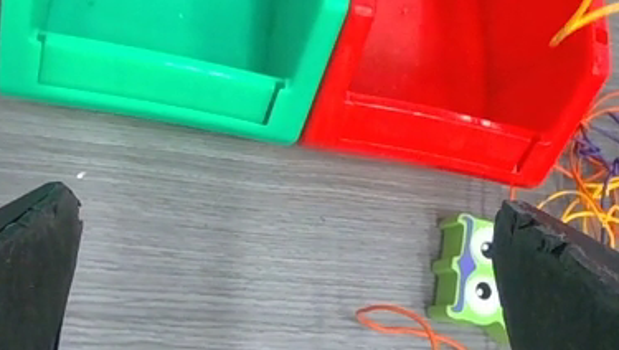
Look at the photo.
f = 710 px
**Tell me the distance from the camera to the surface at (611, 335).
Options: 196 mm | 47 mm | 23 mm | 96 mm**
96 mm

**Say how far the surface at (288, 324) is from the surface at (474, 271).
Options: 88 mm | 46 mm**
88 mm

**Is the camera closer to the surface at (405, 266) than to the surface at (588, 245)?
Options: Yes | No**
No

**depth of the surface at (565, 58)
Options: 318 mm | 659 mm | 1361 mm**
318 mm

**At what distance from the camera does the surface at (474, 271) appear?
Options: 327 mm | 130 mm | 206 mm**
327 mm

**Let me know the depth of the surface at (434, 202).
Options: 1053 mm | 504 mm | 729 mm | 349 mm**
349 mm

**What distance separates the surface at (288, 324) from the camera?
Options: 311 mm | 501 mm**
311 mm

